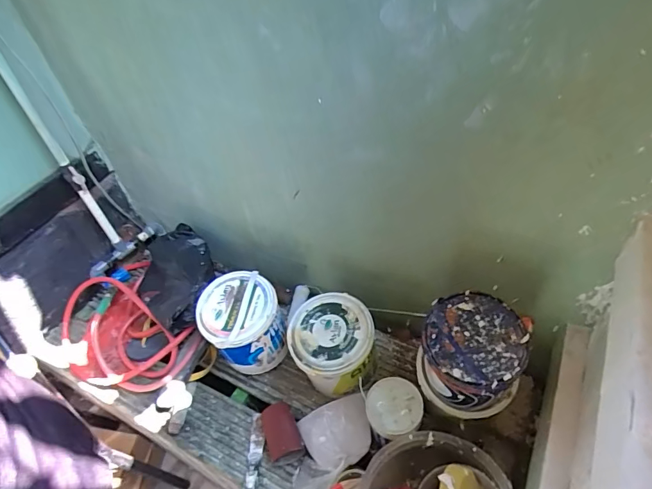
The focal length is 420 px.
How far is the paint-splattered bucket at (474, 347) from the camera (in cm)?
70.4
